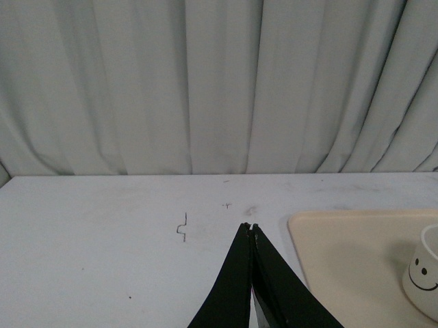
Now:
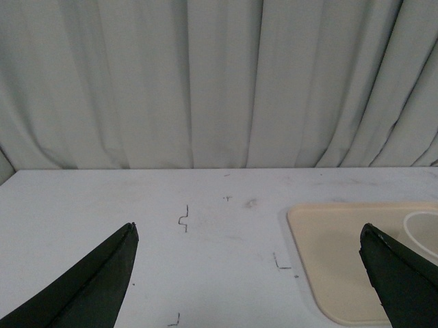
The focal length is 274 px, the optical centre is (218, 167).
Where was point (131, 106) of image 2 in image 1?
[128, 112]
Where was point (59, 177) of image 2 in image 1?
[55, 183]
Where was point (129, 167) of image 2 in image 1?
[127, 173]
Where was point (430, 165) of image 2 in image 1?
[433, 170]
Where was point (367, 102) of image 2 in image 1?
[369, 107]
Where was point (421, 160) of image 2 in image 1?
[423, 166]
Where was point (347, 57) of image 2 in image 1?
[348, 61]
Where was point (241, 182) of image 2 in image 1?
[240, 188]
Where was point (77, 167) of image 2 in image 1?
[74, 173]
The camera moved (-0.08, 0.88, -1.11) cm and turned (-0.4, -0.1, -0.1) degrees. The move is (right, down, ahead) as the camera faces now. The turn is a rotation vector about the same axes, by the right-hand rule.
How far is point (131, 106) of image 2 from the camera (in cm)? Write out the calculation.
Match in image 1: (128, 112)
Lens distortion: small
Without the rotation = (128, 112) rotated by (0.4, 0.1, 0.1) degrees = (128, 110)
Disparity in y = 110 - 106 = 4 px, too small to triangulate
Depth by eye ~ 50.3 cm
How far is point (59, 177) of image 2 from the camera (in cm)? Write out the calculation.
Match in image 1: (55, 183)
Lens distortion: small
Without the rotation = (55, 183) rotated by (0.4, 0.1, 0.1) degrees = (56, 181)
Disparity in y = 181 - 177 = 4 px, too small to triangulate
Depth by eye ~ 59.3 cm
